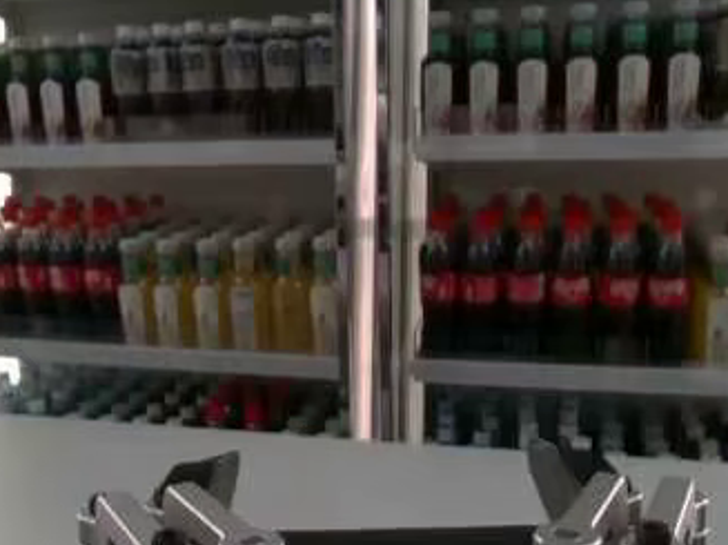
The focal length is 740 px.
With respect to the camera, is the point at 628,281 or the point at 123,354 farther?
the point at 123,354

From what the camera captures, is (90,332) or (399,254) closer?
(399,254)

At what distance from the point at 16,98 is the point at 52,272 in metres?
0.32

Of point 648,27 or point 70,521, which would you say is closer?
point 70,521

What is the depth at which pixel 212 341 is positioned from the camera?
1.31 m

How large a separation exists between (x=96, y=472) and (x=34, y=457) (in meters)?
0.08

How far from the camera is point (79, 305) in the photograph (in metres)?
1.37

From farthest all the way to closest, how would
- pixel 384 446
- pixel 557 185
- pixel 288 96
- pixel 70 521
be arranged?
pixel 557 185 > pixel 288 96 > pixel 384 446 > pixel 70 521

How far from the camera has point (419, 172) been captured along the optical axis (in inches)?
49.20

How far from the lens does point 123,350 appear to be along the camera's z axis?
1.32 meters

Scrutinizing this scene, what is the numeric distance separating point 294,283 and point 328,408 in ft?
0.98

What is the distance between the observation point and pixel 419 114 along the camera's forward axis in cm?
118.5

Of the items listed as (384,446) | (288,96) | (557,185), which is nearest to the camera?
(384,446)

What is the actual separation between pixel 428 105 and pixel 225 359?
1.793ft

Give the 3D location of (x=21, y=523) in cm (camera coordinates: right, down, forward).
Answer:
(-26.8, 19.7, 56.8)

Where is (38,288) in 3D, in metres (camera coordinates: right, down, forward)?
(-0.606, 0.030, 1.375)

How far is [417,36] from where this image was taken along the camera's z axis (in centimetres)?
116.4

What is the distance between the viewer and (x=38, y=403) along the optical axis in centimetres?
141.6

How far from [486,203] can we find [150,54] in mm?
677

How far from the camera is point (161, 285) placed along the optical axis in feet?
4.31

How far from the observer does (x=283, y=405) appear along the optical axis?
54.56 inches

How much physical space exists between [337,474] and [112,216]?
91.5 cm

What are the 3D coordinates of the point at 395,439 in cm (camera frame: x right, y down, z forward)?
(5.0, 27.1, 118.6)
